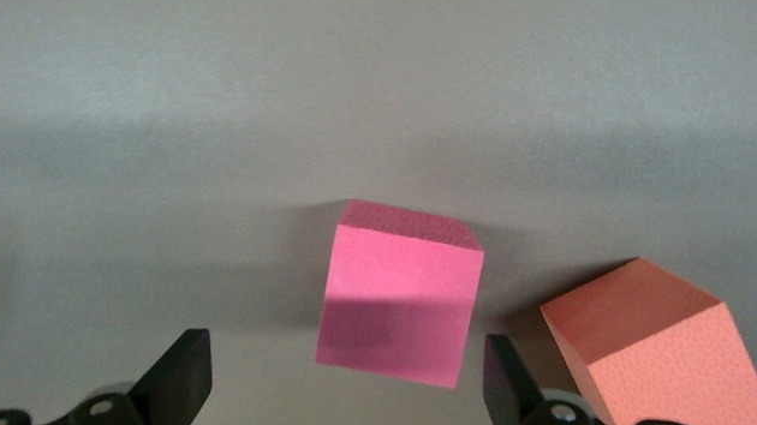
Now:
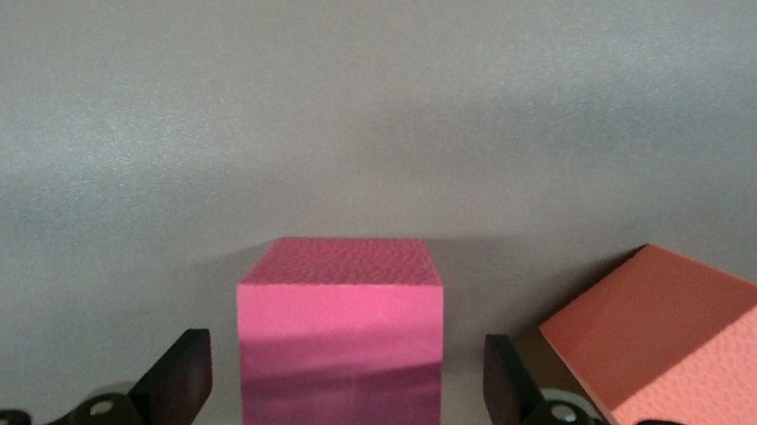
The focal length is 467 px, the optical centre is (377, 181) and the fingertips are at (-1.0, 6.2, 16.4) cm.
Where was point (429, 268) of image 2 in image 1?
[472, 239]
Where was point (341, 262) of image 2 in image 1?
[406, 224]
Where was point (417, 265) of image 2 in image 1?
[463, 236]
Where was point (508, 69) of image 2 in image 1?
[556, 99]
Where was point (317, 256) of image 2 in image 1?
[386, 216]
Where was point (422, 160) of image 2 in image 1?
[474, 158]
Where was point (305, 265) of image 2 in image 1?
[380, 221]
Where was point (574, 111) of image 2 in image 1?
[601, 141]
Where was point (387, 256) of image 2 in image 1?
[438, 226]
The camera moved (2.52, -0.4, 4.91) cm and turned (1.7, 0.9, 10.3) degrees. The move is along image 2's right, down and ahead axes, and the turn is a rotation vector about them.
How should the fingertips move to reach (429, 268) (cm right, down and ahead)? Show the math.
Match in image 1: (472, 239)
Lens distortion: small
With the camera's turn undone = (472, 239) rotated by (-1.7, -0.9, -10.3) degrees = (475, 236)
Disparity in x = 475 - 429 = 46 px
Pixels from centre = 475 - 377 = 98 px
Depth = (focal length * move right - pixels from centre * move ahead) / disparity = (467 * 2.52 - 98 * 4.91) / 46 = (1176.84 - 481.18) / 46 = 695.66 / 46 = 15.1 cm
Right of the camera = (x - centre x) * depth / focal length = (429 - 377) * 15.1 / 467 = 1.7 cm
Down from the camera = (y - centre y) * depth / focal length = (268 - 181) * 15.1 / 467 = 2.8 cm
From the fingertips = (right, down, depth) - fingertips = (1.7, 2.8, 15.1) - (-1.0, 6.2, 16.4) = (2.7, -3.4, -1.3) cm
Would closing now pinch that exact spot? no
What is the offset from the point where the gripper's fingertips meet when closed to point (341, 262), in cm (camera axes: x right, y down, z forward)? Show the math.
Match in image 1: (406, 224)
Lens distortion: small
With the camera's turn undone = (406, 224) rotated by (-1.7, -0.9, -10.3) degrees = (407, 233)
Disparity in x = 407 - 341 = 66 px
Pixels from centre = 407 - 377 = 30 px
Depth = (focal length * move right - pixels from centre * move ahead) / disparity = (467 * 2.52 - 30 * 4.91) / 66 = (1176.84 - 147.3) / 66 = 1029.54 / 66 = 15.6 cm
Right of the camera = (x - centre x) * depth / focal length = (341 - 377) * 15.6 / 467 = -1.2 cm
Down from the camera = (y - centre y) * depth / focal length = (262 - 181) * 15.6 / 467 = 2.7 cm
From the fingertips = (right, down, depth) - fingertips = (-1.2, 2.7, 15.6) - (-1.0, 6.2, 16.4) = (-0.2, -3.5, -0.8) cm
Would closing now pinch that exact spot? no
